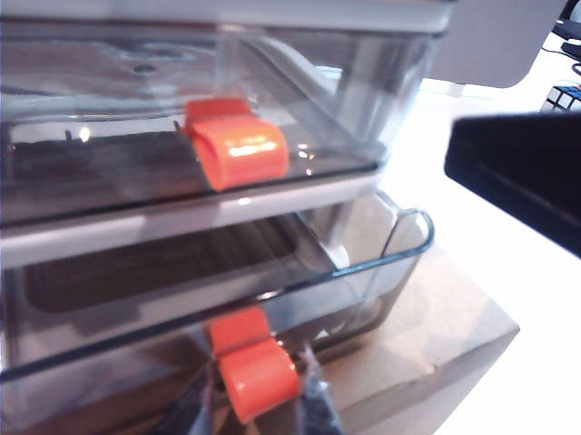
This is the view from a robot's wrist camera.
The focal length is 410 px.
The point at (323, 401) and the point at (525, 355): which is further from the camera? -> The point at (525, 355)
the depth at the point at (559, 226)? (in cm) -> 7.0cm
Nearer to camera: the point at (552, 136), or the point at (466, 256)? -> The point at (552, 136)
Checking: how far is the point at (526, 151) from my camera right now? (in cm) -> 7.3cm
